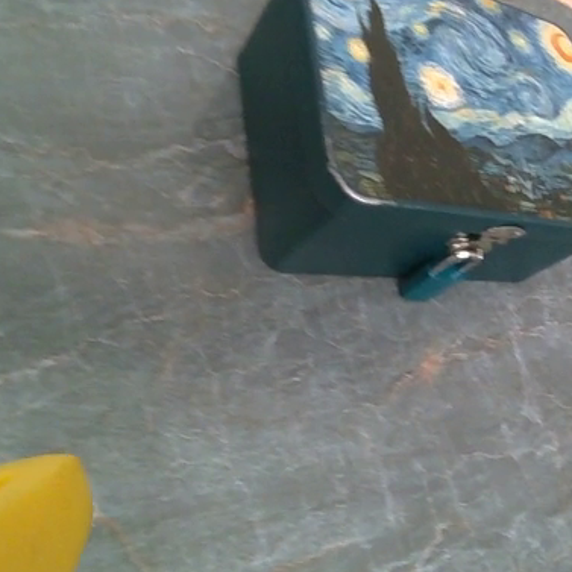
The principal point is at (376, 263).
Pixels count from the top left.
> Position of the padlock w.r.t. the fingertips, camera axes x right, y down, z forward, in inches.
(0.9, -1.1, 7.4)
